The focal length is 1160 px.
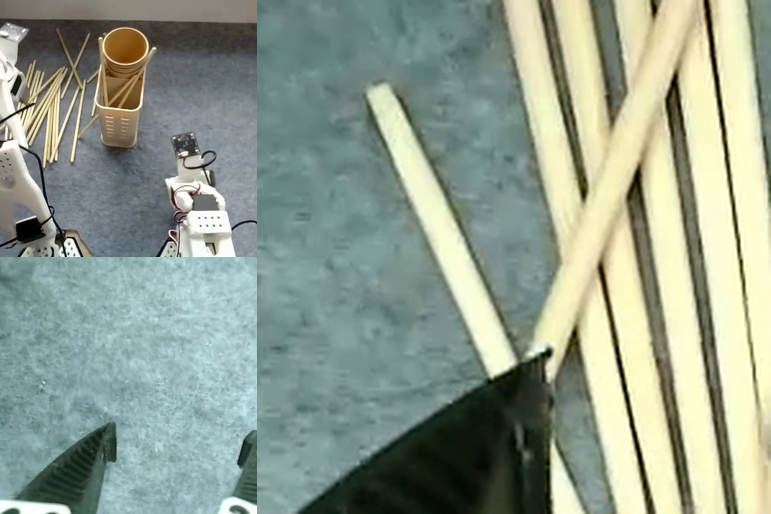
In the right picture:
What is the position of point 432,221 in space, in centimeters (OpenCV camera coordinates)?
(-1.3, -0.6, 18.9)

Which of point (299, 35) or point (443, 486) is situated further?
point (299, 35)

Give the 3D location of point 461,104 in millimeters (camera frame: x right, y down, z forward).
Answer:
(-8, -24, 185)

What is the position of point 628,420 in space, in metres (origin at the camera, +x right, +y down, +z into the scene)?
(0.019, 0.027, 0.195)

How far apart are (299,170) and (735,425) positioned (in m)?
0.084

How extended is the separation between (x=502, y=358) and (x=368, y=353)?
2.4 cm

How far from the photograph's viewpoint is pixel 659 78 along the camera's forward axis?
0.175 m

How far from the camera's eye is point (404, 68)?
0.185 metres

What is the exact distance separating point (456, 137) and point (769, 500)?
81 millimetres

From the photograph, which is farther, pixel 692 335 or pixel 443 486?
pixel 692 335

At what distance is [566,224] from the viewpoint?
185 millimetres

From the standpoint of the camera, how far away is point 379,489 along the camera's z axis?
0.108m

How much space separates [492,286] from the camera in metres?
0.194

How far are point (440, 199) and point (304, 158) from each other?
0.94 inches

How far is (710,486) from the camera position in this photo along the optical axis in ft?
0.644

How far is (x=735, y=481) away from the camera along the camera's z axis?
0.649ft

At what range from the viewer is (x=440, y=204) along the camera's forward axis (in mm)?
189

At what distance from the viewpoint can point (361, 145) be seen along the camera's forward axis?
19.0cm

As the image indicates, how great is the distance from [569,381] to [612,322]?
0.013 metres
